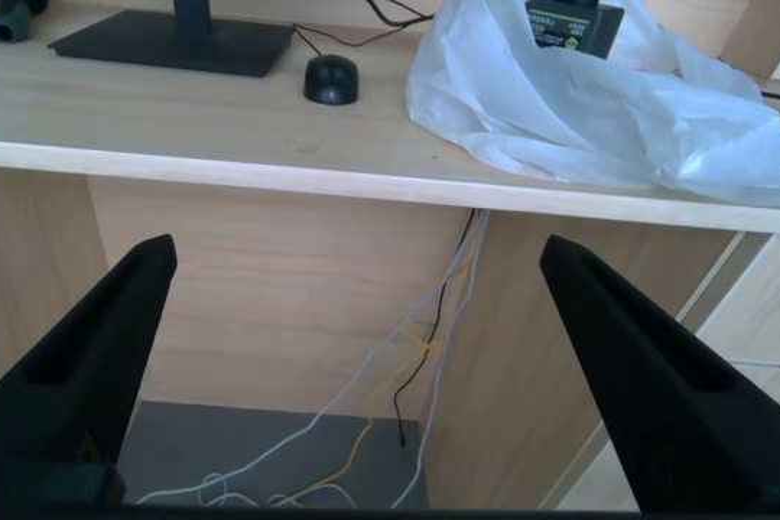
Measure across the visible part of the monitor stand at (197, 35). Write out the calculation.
Actual span ≈ 21.9 cm
Edge pixels: (95, 24), (288, 45)
Span in pixels = sqrt((288 - 95)^2 + (45 - 24)^2) = 194 px
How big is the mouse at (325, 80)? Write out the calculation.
Actual span ≈ 4.7 cm
Edge pixels: (305, 80), (358, 80)
Span in pixels = 358 - 305 = 53 px
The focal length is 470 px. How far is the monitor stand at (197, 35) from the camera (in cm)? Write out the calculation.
Distance = focal length * actual span / span in pixels = 470 * 21.9 / 194 = 53.1 cm
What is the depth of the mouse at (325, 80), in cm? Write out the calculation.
Distance = focal length * actual span / span in pixels = 470 * 4.7 / 53 = 41.7 cm
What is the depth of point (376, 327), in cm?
99.6
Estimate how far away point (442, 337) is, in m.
0.961
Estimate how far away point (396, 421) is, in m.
1.149
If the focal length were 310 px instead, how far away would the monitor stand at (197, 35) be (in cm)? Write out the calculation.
Distance = focal length * actual span / span in pixels = 310 * 21.9 / 194 = 35.0 cm
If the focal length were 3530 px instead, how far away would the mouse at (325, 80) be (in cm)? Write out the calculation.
Distance = focal length * actual span / span in pixels = 3530 * 4.7 / 53 = 313.0 cm
